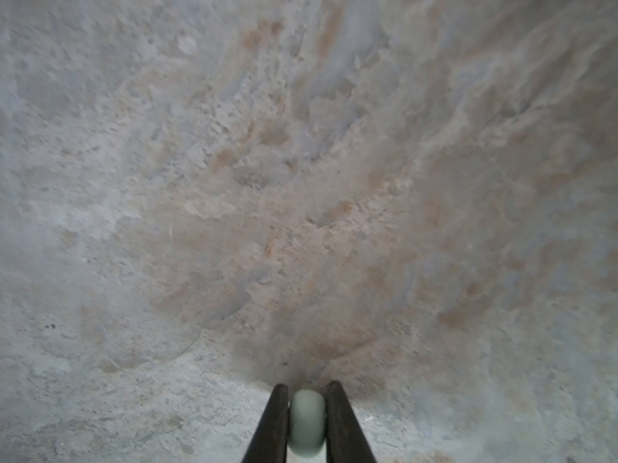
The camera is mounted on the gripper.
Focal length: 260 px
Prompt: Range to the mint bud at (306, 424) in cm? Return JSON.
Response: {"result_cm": 8.3}

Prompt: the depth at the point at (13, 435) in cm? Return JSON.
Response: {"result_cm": 11.2}

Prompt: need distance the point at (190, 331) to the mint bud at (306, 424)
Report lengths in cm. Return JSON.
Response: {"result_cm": 5.2}

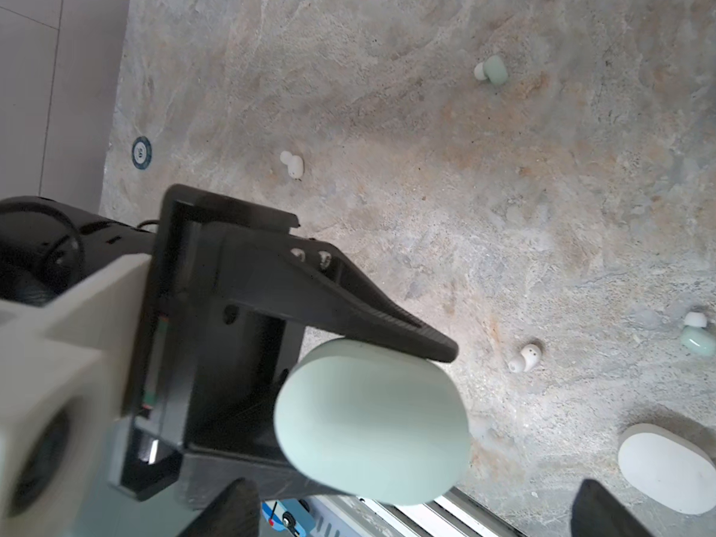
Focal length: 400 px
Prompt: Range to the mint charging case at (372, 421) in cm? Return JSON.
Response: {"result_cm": 11.5}

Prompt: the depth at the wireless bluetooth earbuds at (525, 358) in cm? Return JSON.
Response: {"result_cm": 29.9}

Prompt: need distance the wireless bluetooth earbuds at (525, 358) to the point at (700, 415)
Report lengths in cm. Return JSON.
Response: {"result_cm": 11.9}

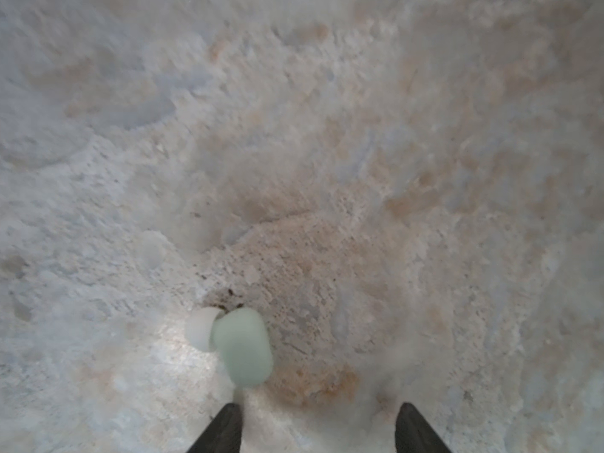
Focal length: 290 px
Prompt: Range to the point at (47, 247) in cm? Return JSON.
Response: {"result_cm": 8.7}

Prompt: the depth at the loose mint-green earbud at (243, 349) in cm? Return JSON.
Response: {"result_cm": 8.3}

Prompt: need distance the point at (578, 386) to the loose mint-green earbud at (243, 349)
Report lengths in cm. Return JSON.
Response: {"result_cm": 12.0}

